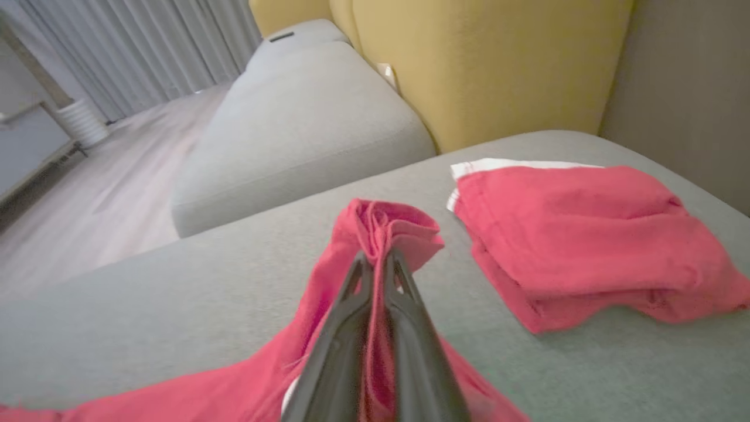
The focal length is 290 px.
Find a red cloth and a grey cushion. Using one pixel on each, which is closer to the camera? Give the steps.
Red cloth: at (592, 244), depth ~ 18.9 cm
Grey cushion: at (313, 128), depth ~ 59.3 cm
Comparison: 18.9 < 59.3
Closer to the camera: red cloth
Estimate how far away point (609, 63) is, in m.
0.457
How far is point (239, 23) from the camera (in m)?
2.939
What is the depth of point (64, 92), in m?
2.465
